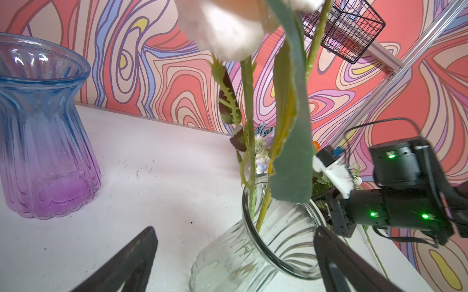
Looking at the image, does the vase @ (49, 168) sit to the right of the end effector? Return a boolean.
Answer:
False
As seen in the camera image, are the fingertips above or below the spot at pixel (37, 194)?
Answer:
Below.
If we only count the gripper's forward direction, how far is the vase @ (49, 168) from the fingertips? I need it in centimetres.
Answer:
11 cm.
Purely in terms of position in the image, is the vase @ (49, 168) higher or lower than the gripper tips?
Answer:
Higher.
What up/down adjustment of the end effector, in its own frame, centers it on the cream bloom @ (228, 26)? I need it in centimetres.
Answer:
Up: 10 cm.
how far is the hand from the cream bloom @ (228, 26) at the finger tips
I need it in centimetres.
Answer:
10 cm.
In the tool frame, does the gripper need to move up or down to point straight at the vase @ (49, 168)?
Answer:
Down.
